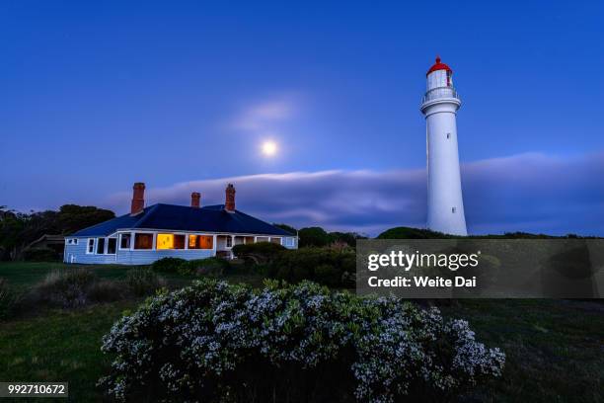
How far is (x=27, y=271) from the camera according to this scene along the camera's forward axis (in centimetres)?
1669

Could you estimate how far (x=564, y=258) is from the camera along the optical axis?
488 inches

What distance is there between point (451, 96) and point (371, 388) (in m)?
22.7

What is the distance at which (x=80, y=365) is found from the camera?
4480 mm

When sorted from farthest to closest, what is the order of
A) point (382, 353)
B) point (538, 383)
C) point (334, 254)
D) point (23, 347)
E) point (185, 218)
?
point (185, 218)
point (334, 254)
point (23, 347)
point (538, 383)
point (382, 353)

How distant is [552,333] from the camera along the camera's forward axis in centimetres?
677

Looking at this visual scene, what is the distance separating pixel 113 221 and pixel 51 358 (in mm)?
24939

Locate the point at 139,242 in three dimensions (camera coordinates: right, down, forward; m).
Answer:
(-11.32, 2.86, 23.67)

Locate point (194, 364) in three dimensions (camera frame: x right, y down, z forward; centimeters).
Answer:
(-103, 157, 327)

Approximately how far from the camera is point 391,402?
2.80m

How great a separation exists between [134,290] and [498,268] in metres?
12.5

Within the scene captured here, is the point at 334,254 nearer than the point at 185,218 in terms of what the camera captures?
Yes

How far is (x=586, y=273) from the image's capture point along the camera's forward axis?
11930 millimetres

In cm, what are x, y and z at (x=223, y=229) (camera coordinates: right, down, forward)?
(-642, 230, 2778)

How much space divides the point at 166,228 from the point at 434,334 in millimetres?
23461

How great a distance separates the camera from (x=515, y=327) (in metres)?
7.12

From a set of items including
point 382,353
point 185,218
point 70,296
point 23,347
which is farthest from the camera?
point 185,218

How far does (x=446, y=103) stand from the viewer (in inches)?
862

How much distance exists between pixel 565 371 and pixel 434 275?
5.23 meters

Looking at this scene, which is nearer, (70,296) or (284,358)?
(284,358)

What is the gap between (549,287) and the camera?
41.1ft

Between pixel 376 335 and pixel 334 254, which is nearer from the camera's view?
pixel 376 335

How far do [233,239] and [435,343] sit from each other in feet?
86.3
